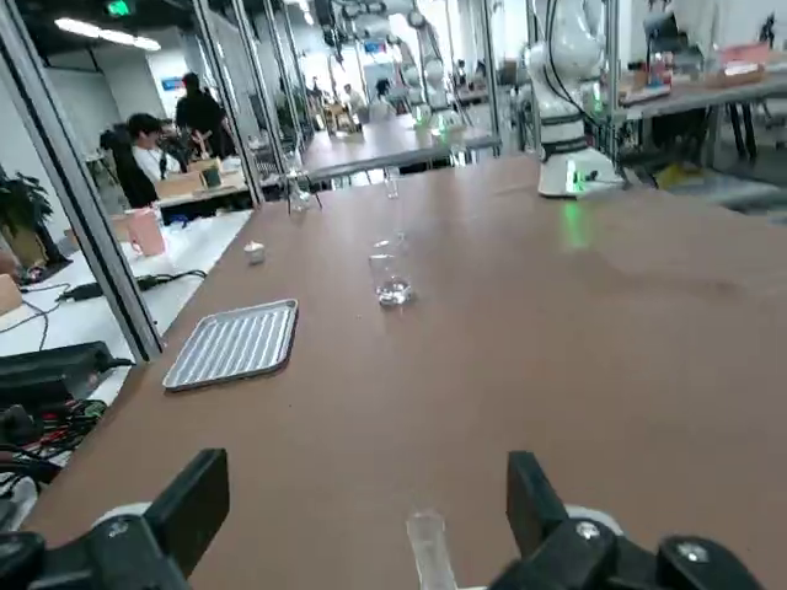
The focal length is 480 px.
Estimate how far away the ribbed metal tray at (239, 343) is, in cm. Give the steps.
Actual size: about 20.3 cm
Edge pixels: (178, 355), (292, 333)
Size in the image = sqrt((292 - 178)^2 + (355 - 333)^2) = 116 px
Distance = focal length * actual size / size in the image = 480 * 20.3 / 116 = 84.0 cm
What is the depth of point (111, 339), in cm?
97.9
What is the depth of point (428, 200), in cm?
149.8
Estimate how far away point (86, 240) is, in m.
0.74
